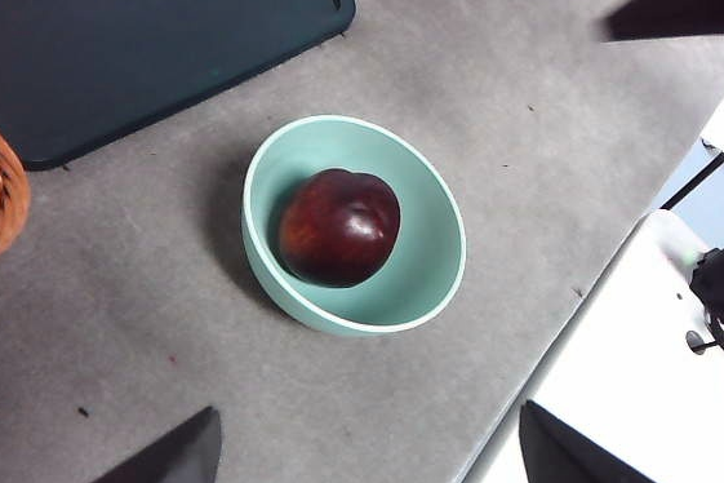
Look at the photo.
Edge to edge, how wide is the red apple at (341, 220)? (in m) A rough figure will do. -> 0.06 m wide.
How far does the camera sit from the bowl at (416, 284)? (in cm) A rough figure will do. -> It's 32 cm away.
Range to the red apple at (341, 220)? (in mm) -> Its depth is about 286 mm.
